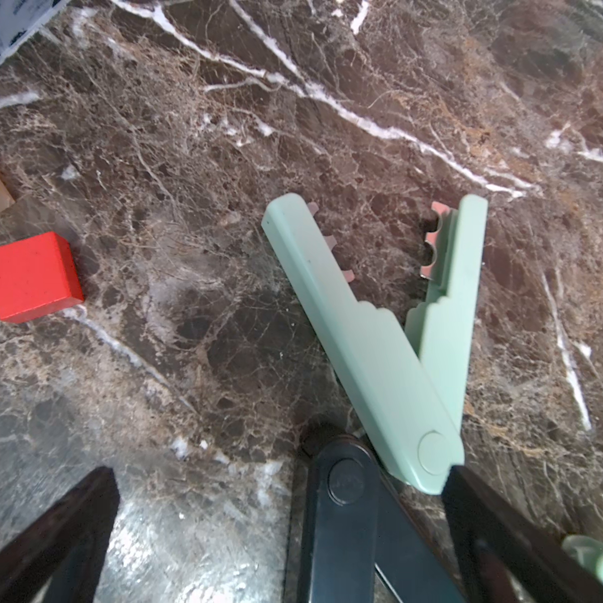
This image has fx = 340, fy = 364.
> How much reach is still needed along the approach axis to get level with the red cube? A rough figure will do.
0.07 meters
> Would the hand remain short of the black pliers following a 0.036 meters forward move along its axis?
No
> Find the left/right offset of the red cube relative to the tips of the gripper. A rough figure will do.
0.11 meters left
